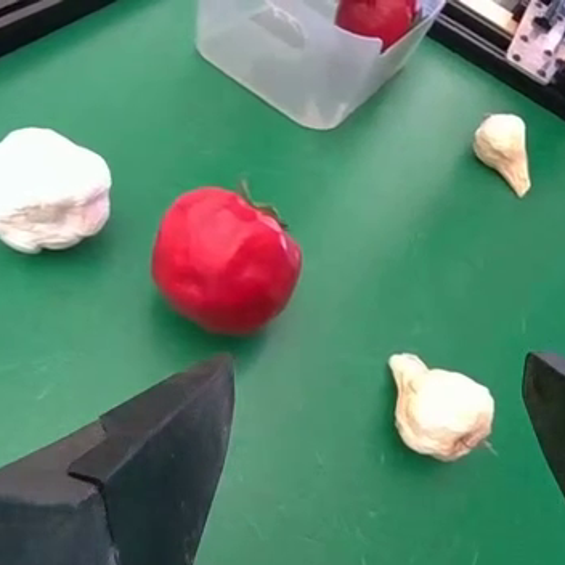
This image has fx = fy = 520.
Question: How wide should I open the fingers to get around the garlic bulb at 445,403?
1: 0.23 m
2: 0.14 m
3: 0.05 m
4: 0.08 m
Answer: 3

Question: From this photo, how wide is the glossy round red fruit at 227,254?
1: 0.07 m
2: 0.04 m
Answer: 1

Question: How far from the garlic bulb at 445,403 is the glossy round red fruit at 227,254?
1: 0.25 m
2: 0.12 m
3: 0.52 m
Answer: 2

